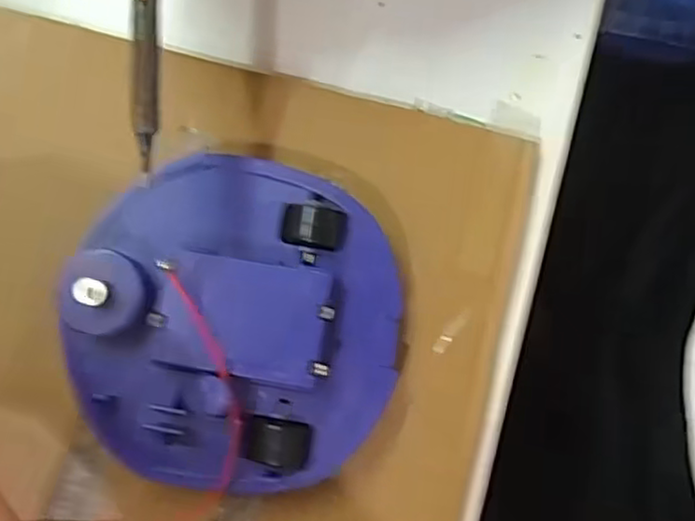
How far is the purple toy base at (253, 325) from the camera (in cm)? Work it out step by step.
Opposite edges: (58, 325), (404, 325)
True span ≈ 11.5 cm
Span in pixels = 404 - 58 = 346 px
Focal length ≈ 680 px
Distance from the camera = focal length * true span / span in pixels = 680 * 11.5 / 346 = 22.6 cm
